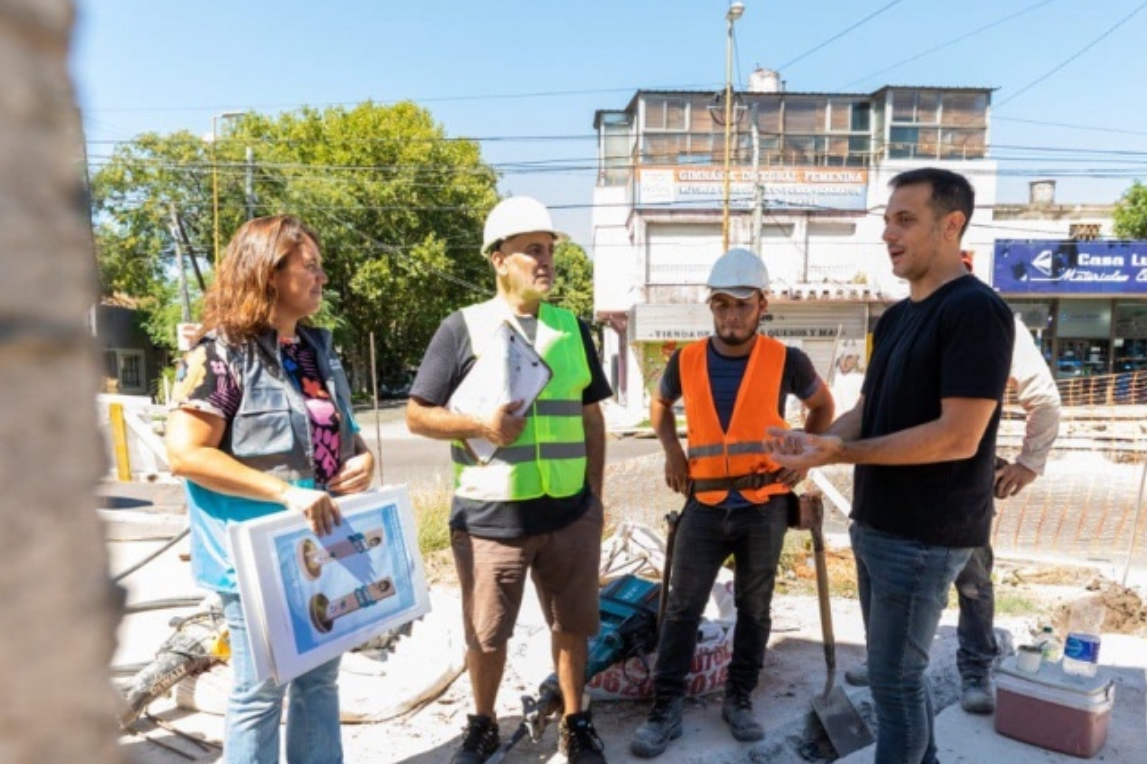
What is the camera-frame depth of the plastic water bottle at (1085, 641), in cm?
377.7
